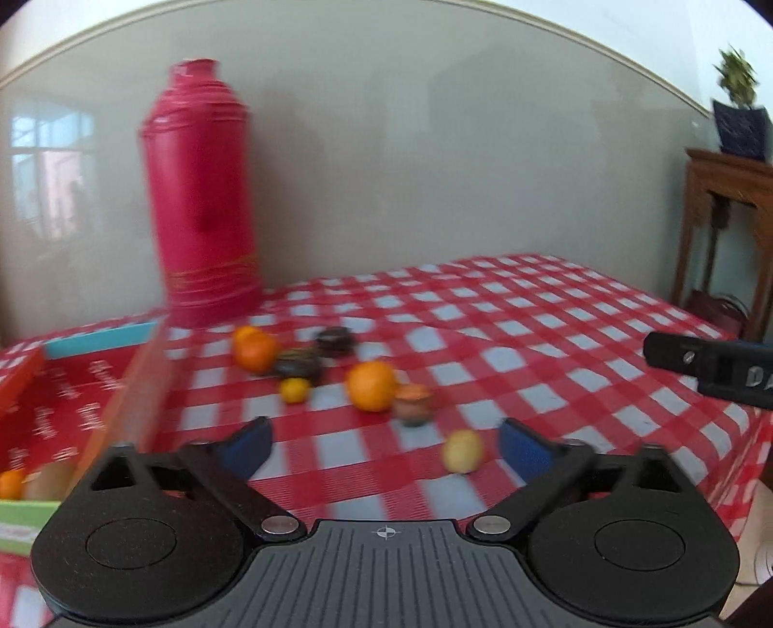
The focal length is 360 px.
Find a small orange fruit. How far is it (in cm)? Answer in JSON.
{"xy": [371, 382], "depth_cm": 25.8}
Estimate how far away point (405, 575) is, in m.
0.048
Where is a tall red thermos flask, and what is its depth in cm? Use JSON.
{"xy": [194, 129], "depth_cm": 32.1}
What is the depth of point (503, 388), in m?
0.289
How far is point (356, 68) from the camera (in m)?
0.476
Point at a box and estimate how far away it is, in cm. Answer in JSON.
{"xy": [92, 391], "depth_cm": 28.2}
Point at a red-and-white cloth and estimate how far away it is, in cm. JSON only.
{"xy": [532, 338], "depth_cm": 36.5}
